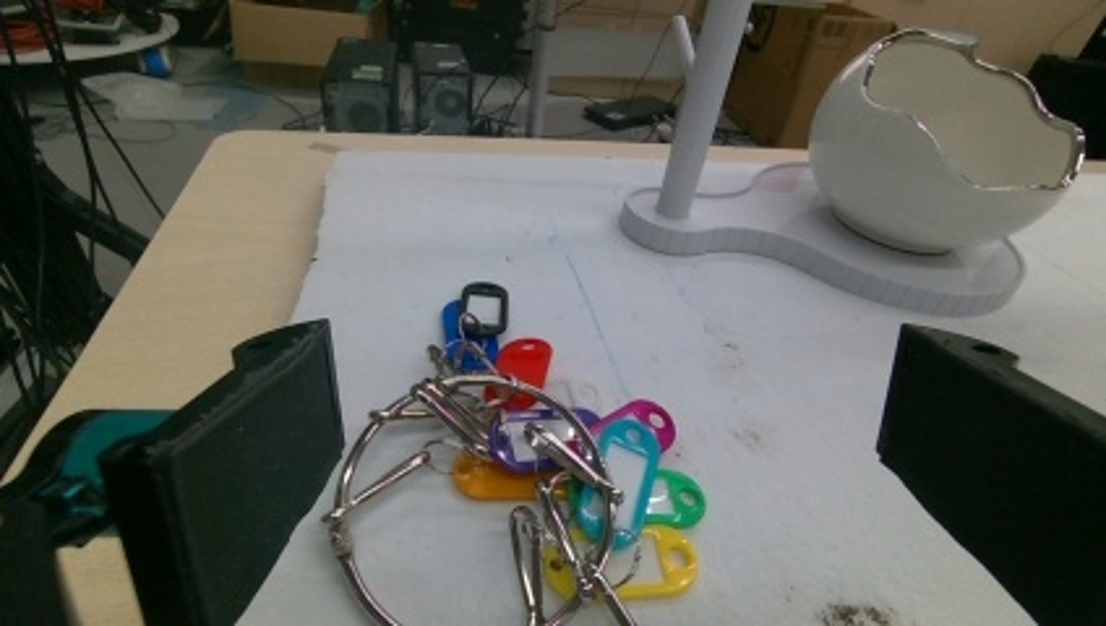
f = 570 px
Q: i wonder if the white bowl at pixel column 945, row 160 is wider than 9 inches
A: no
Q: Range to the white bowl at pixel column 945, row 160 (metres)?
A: around 0.281 metres
